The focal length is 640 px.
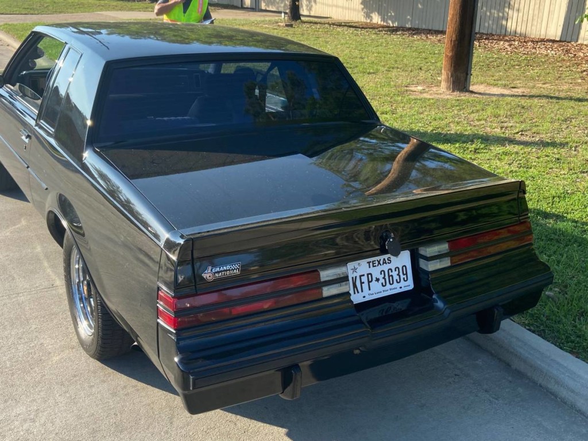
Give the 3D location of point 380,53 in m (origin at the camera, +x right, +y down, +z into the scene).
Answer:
(1.95, -3.76, 14.34)

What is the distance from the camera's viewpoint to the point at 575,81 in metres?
11.1

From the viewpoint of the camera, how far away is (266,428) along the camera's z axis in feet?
10.0

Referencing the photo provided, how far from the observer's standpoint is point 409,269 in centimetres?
289

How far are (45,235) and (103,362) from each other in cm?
203

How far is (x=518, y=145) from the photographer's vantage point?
696 cm

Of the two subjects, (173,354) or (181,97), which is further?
(181,97)

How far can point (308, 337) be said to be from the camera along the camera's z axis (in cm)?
256

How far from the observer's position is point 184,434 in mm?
3002

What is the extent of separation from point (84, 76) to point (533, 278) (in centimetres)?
268

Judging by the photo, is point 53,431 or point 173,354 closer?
point 173,354

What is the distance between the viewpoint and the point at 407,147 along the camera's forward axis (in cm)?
365

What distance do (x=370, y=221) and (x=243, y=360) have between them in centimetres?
79

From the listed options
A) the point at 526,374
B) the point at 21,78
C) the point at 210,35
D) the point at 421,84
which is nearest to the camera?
the point at 526,374

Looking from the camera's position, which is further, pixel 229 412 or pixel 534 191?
pixel 534 191

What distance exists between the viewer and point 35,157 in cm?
412

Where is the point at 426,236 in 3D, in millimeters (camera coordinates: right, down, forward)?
(596, 74, 2861)

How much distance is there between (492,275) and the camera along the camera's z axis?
3.08 m

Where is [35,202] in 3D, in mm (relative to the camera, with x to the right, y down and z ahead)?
(-1767, -124, 4340)

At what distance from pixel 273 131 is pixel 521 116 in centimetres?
556

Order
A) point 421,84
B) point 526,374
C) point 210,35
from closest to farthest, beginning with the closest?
point 526,374, point 210,35, point 421,84

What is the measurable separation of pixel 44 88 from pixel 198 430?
103 inches

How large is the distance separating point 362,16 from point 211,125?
20249 millimetres
